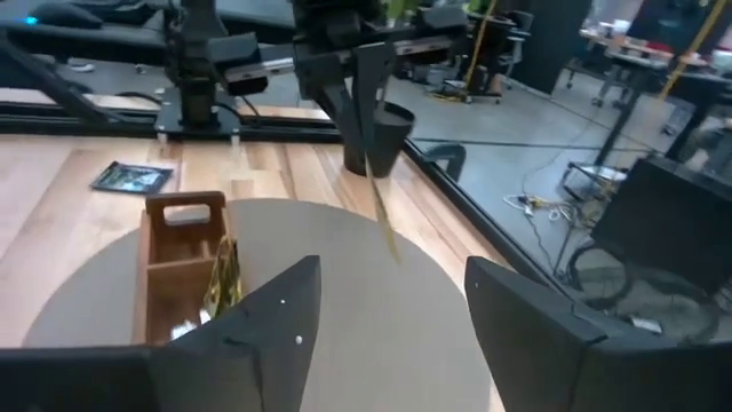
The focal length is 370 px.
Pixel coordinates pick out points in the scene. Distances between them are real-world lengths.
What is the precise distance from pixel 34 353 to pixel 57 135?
2.150ft

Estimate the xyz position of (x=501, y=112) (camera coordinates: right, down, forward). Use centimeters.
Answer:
(165.1, -113.9, 442.4)

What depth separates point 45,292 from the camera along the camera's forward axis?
31.3cm

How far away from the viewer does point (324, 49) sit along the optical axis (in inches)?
10.22

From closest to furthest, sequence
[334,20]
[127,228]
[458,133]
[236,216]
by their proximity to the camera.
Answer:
[334,20], [127,228], [236,216], [458,133]

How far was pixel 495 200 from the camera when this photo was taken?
8.115 ft

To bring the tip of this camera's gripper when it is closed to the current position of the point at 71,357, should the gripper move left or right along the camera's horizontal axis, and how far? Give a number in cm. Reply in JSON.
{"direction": "left", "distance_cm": 3.8}

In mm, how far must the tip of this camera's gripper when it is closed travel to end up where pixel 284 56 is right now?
212

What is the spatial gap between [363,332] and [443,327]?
8.2 cm

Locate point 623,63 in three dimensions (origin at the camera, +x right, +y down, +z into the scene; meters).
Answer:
(1.885, -1.045, 2.663)

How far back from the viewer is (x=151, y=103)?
0.653m

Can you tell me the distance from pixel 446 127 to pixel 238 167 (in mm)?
3250

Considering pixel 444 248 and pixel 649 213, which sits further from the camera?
pixel 649 213

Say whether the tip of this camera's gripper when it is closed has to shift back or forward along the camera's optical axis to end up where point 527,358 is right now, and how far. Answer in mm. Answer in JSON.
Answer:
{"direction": "back", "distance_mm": 33}

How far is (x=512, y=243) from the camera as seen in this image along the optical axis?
0.489 m

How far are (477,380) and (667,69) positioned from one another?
284.6 centimetres

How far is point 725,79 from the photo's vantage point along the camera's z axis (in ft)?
7.531

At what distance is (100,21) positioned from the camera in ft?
2.669

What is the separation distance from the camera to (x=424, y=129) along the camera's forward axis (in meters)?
3.417

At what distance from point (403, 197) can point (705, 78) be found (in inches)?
109.08

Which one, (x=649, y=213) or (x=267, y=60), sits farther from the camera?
(x=649, y=213)

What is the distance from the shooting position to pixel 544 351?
0.070 m

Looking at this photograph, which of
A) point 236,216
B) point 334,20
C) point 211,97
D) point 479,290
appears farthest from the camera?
point 211,97

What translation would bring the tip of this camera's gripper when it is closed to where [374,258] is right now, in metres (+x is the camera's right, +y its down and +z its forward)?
(0.003, 0.039, 0.325)

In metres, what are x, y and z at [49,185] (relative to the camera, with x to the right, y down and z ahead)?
(-0.368, -0.026, 0.434)

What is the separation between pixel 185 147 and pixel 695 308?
4.594 feet

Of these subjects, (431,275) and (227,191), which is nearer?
(431,275)
